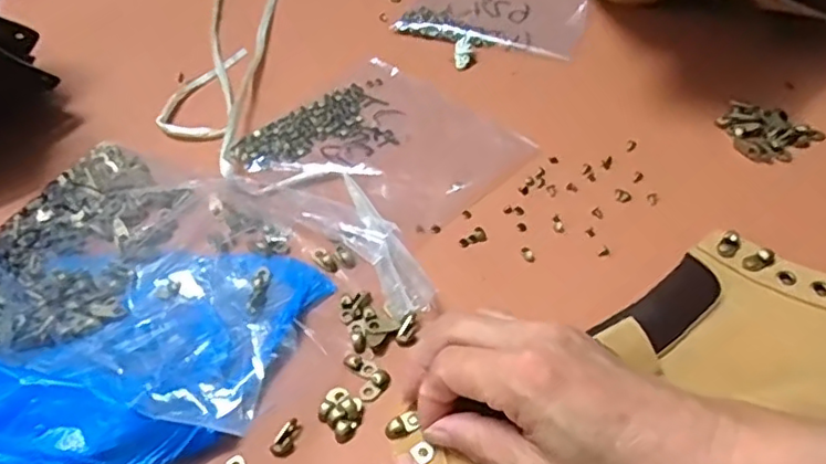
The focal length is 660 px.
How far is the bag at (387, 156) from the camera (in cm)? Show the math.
Edge pixels: (231, 160), (535, 146)
Physical size ≈ 19.7 cm
Size in pixels = √((535 − 231)² + (160 − 146)²) = 304 px
Distance from the camera = focal length × physical size / size in pixels = 660 × 19.7 / 304 = 42.8 cm
